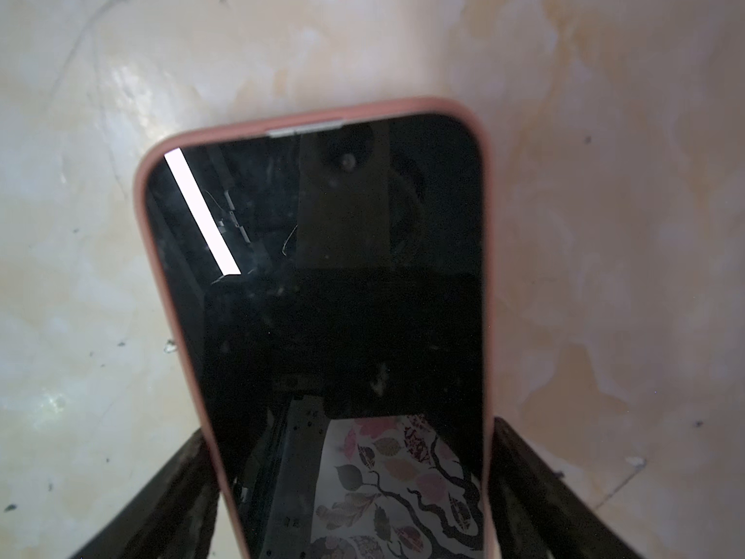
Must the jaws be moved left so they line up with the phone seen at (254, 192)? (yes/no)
Yes
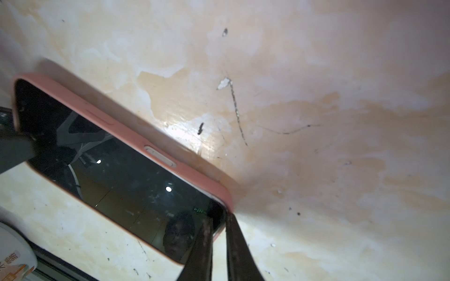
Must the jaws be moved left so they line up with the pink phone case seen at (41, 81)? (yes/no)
Yes
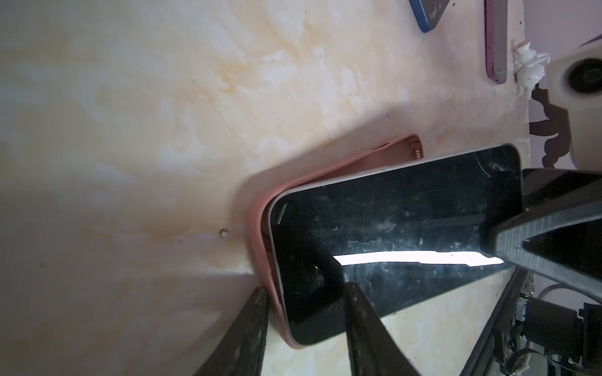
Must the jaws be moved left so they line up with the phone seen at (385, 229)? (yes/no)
No
